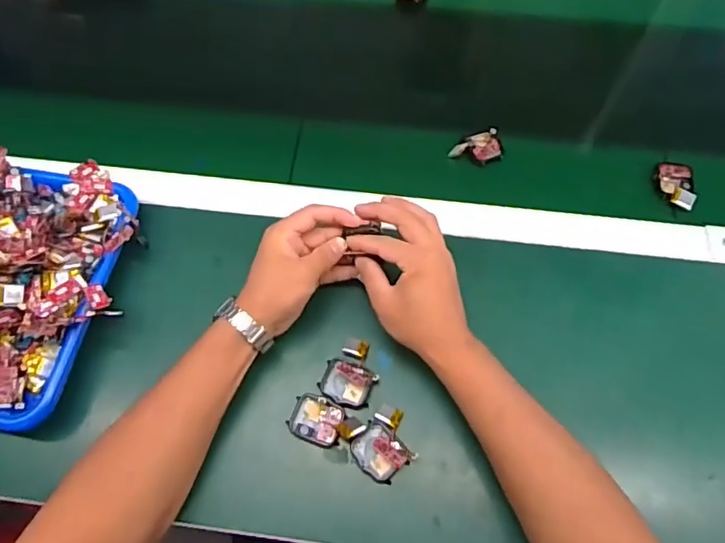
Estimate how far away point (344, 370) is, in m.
0.48
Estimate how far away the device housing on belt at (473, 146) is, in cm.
59.7
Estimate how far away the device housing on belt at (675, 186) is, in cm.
57.0
